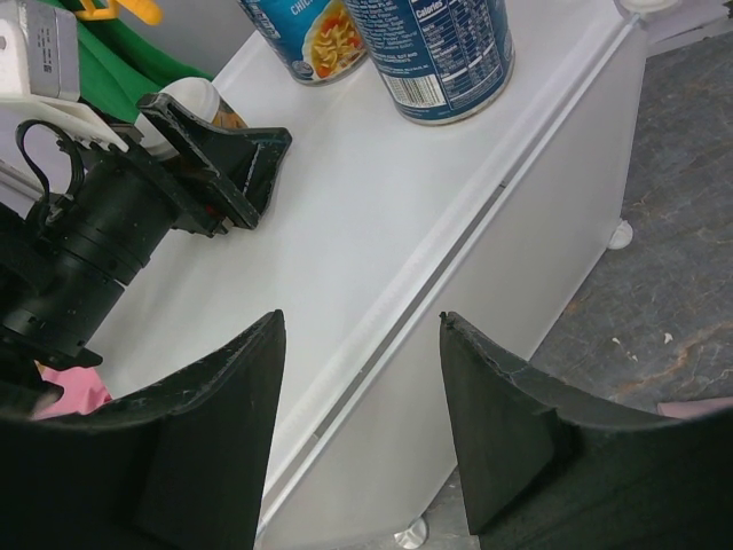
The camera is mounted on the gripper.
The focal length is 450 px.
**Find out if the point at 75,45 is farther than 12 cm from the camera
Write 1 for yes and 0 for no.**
1

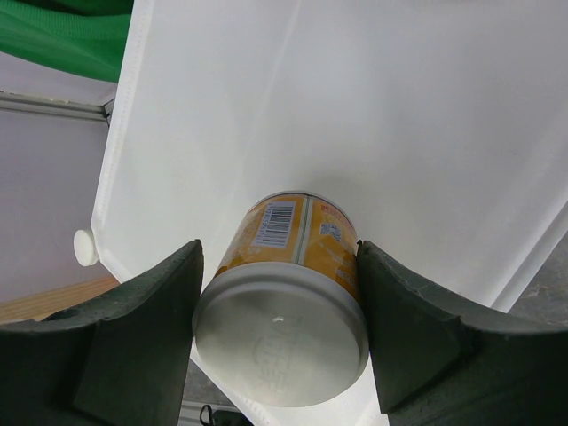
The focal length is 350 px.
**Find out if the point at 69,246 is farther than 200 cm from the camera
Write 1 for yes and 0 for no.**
0

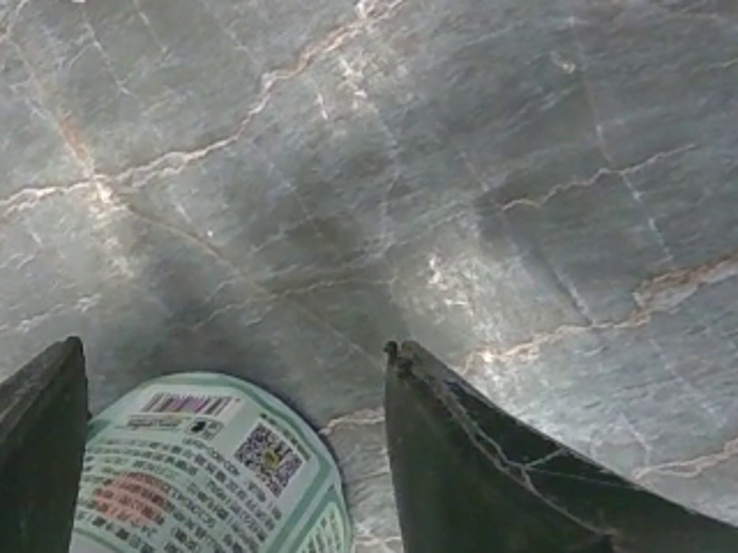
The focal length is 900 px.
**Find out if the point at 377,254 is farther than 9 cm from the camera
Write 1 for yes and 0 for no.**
1

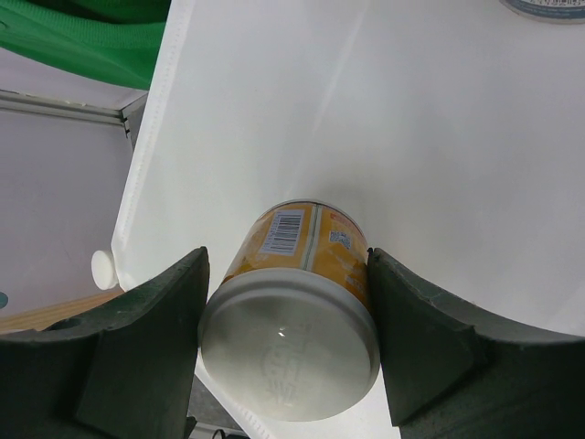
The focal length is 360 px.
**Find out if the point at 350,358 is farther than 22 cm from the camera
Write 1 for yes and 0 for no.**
0

